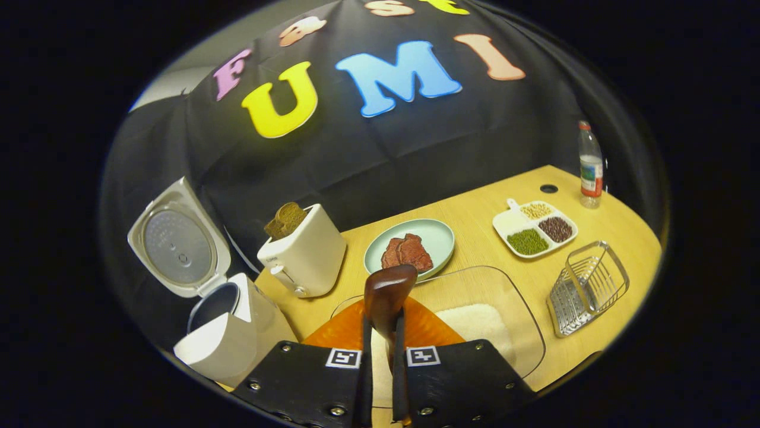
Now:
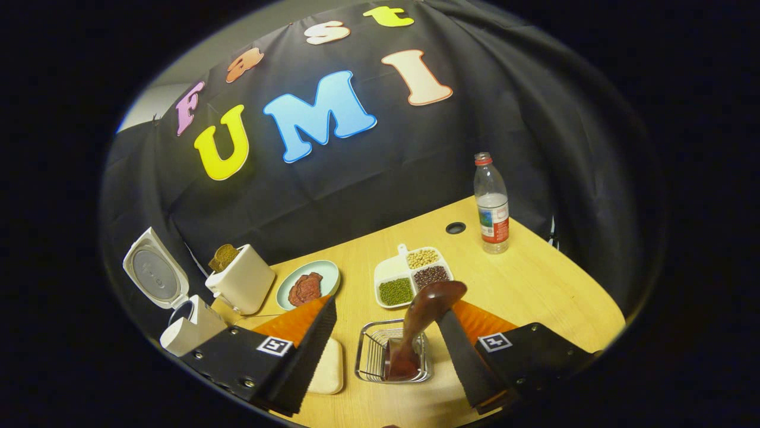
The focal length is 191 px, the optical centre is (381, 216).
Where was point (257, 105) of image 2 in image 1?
[326, 63]
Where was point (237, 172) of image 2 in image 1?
[299, 126]
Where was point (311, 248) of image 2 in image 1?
[387, 212]
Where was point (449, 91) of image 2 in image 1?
[521, 73]
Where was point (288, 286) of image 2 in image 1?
[377, 253]
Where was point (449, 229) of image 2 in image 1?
[543, 190]
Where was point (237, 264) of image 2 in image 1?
[308, 227]
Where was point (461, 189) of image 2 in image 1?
[536, 159]
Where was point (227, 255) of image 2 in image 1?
[292, 216]
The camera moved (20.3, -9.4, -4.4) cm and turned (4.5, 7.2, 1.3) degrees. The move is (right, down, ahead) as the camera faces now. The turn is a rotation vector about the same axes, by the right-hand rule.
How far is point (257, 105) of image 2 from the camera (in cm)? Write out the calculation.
Same point in image 1: (326, 63)
Lens distortion: too large to triangulate
Depth: about 47.5 cm
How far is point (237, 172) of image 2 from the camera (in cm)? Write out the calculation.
Same point in image 1: (299, 126)
Lens distortion: too large to triangulate
Depth: about 56.9 cm
